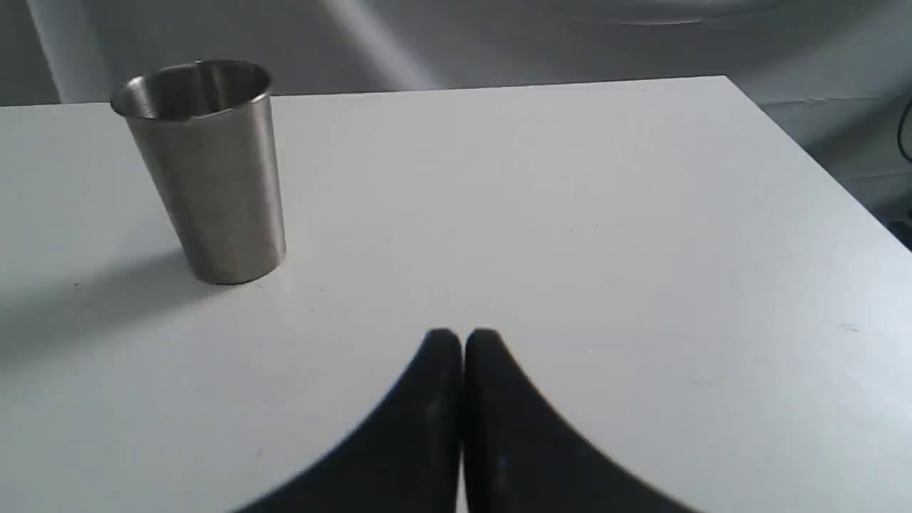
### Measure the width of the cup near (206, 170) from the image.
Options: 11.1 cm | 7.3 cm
7.3 cm

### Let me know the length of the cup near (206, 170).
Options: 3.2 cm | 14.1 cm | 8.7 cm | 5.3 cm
14.1 cm

